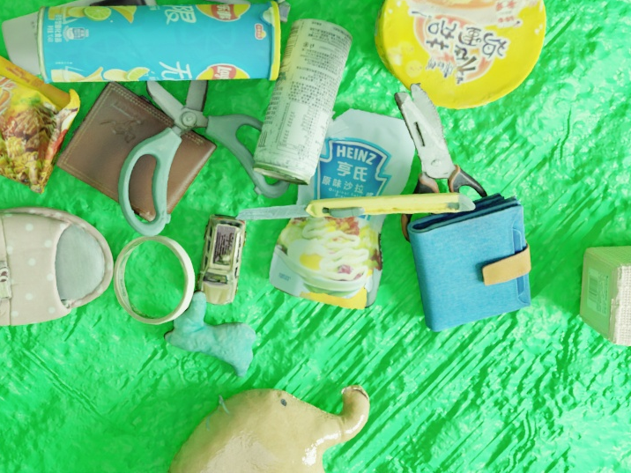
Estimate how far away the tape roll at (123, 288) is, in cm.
78.4
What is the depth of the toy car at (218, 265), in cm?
79.2
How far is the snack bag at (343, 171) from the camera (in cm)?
78.4
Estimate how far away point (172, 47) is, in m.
0.69
